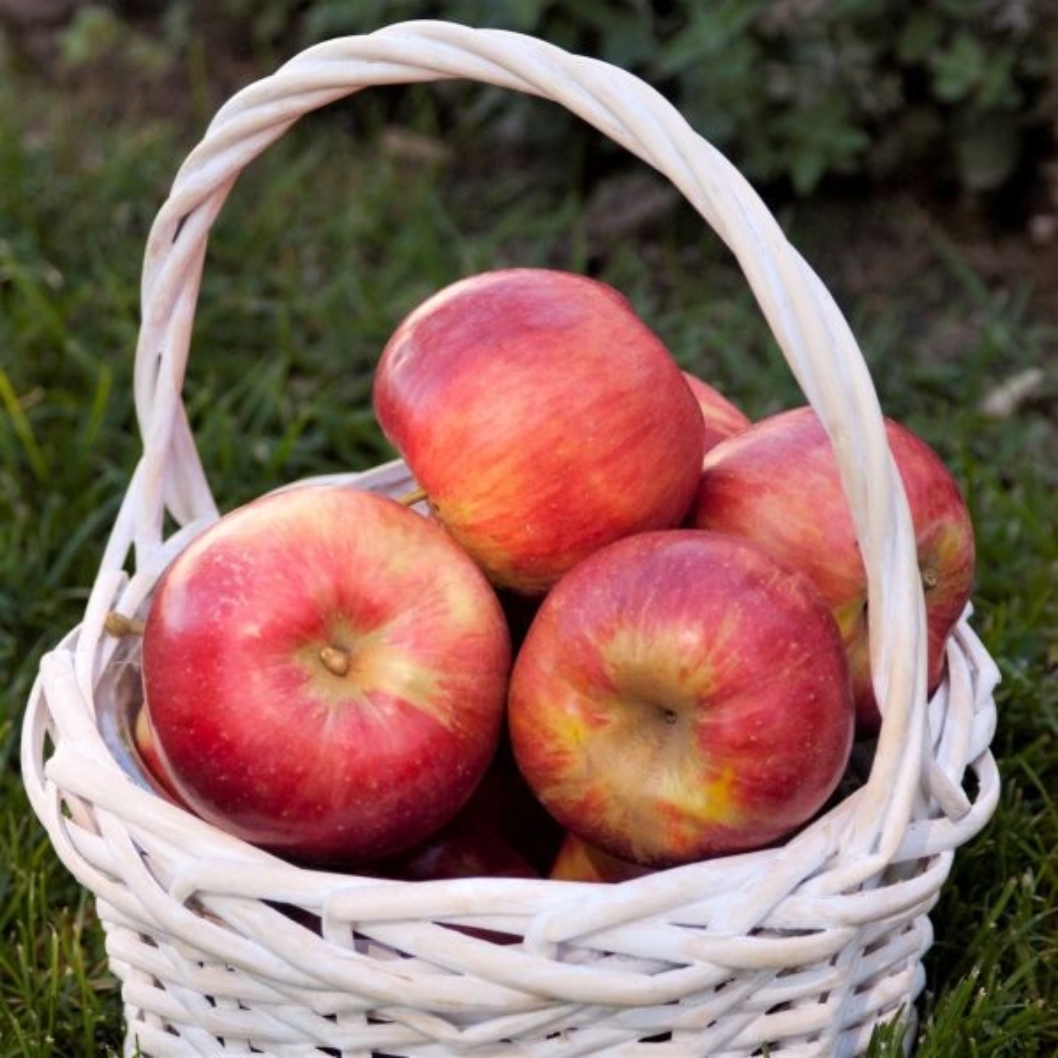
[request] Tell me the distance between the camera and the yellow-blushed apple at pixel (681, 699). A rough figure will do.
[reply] 567 millimeters
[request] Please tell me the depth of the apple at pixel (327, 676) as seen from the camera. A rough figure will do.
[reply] 574 millimeters
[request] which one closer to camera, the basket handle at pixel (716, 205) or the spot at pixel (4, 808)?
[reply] the basket handle at pixel (716, 205)
